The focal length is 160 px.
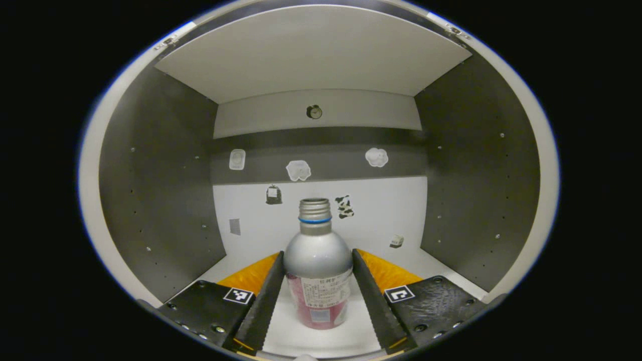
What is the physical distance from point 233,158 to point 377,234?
0.34m

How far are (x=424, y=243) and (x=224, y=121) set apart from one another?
55.2 centimetres

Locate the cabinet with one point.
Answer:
[161,165]

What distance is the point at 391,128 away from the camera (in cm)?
28.6

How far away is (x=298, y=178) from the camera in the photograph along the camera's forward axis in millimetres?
290

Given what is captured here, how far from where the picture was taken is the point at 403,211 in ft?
0.96

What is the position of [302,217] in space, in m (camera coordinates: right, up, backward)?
(-0.014, -0.030, -0.117)

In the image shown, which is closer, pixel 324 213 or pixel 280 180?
pixel 324 213

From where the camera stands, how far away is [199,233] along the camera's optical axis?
23.4cm

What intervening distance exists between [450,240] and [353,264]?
0.22 metres

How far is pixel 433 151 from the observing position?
0.865 ft

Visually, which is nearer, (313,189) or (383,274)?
(383,274)

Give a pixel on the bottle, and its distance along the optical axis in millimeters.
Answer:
(318, 273), 101 millimeters

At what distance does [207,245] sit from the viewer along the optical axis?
0.25 m

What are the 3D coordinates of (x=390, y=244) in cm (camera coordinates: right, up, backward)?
(15.0, -14.9, -29.6)

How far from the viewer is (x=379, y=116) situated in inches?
11.15

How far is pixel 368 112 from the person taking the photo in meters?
0.28

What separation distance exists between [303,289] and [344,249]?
52 mm
